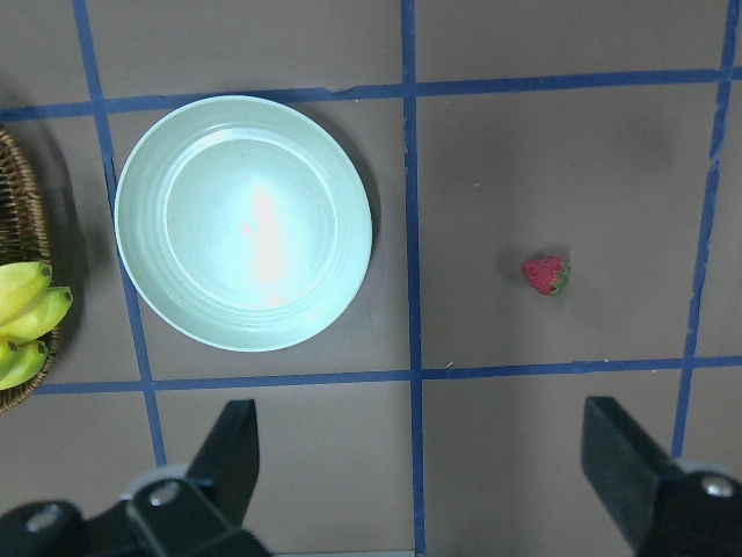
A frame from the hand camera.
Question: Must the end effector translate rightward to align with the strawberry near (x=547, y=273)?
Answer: Yes

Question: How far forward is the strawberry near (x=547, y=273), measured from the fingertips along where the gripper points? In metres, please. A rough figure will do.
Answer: 0.27

